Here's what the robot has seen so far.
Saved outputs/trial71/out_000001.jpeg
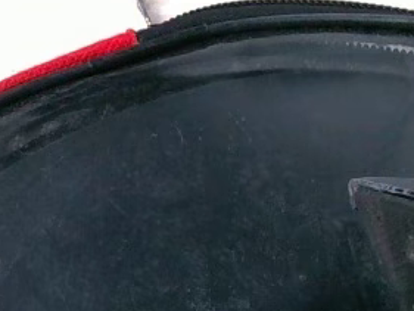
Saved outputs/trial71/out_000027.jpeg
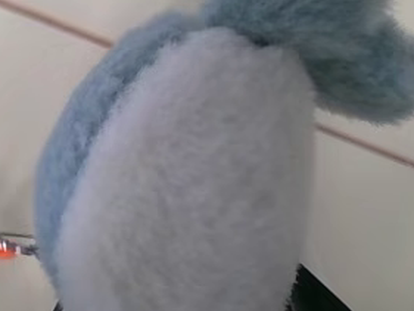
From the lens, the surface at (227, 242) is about 58 mm away.
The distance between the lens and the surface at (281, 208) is 62 mm.
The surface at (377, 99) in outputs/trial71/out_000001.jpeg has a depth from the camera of 125 mm.
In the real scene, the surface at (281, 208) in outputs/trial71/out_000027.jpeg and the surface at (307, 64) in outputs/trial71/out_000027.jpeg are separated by 18 mm, point to point.
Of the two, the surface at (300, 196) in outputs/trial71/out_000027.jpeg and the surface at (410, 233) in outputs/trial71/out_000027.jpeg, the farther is the surface at (410, 233) in outputs/trial71/out_000027.jpeg.
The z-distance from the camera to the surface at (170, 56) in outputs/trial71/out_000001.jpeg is 126 mm.
